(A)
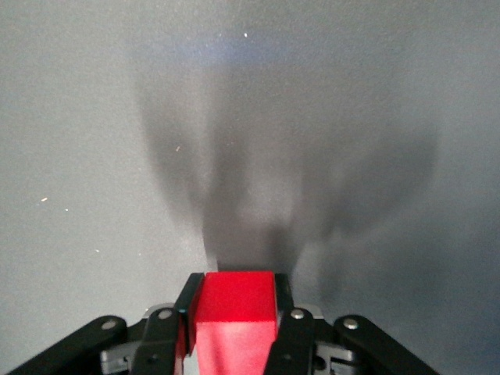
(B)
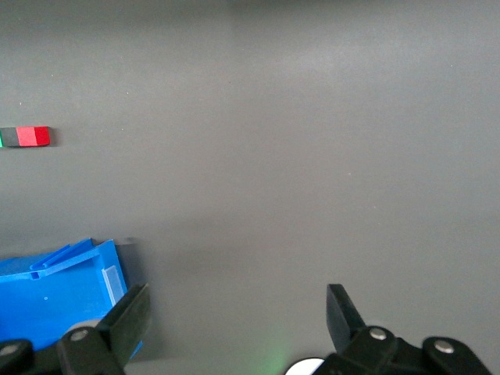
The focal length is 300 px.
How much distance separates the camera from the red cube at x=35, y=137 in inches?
21.9 inches.
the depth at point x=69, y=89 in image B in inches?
22.7 inches.
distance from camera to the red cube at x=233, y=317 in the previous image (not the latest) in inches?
4.7 inches.
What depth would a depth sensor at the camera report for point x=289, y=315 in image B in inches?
26.2 inches.
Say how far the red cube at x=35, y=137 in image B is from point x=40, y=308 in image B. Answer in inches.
15.6 inches.
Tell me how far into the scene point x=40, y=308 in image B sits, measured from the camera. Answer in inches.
26.8 inches.
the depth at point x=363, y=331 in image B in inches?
4.2 inches.
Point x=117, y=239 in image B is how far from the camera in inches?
25.3 inches.
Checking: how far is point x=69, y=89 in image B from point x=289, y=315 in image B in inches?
25.4 inches.
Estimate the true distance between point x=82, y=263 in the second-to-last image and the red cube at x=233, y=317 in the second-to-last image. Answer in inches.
4.0 inches.
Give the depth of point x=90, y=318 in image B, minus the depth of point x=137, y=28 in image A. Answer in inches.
21.9 inches.
